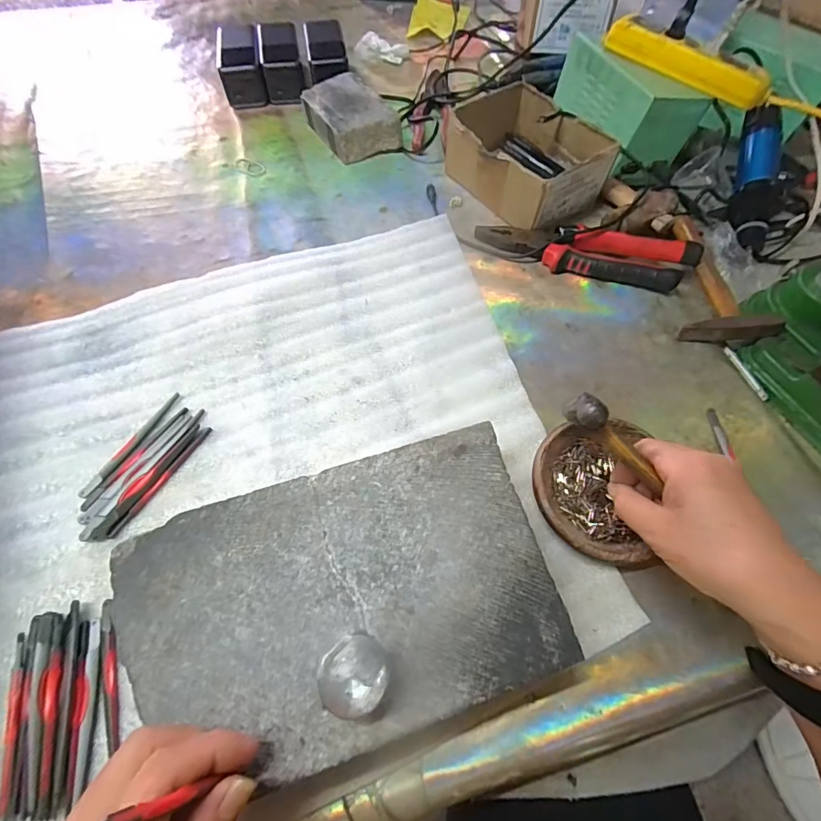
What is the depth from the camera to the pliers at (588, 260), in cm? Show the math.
Edge pixels: (473, 235), (697, 265)
Physical size across the view ≈ 23.6 cm
Size in the image = √((697 − 473)² + (265 − 235)²) = 226 px
Focal length ≈ 430 px
Distance = focal length × physical size / size in the image = 430 × 23.6 / 226 = 44.9 cm
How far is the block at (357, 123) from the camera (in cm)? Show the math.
Edge pixels: (321, 82), (385, 153)
Physical size across the view ≈ 12.4 cm
Size in the image = √((385 − 321)² + (153 − 82)²) = 96 px
Distance = focal length × physical size / size in the image = 430 × 12.4 / 96 = 55.5 cm
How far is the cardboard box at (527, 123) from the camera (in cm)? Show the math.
Edge pixels: (451, 111), (595, 204)
Physical size across the view ≈ 19.7 cm
Size in the image = √((595 − 451)² + (204 − 111)²) = 171 px
Distance = focal length × physical size / size in the image = 430 × 19.7 / 171 = 49.5 cm
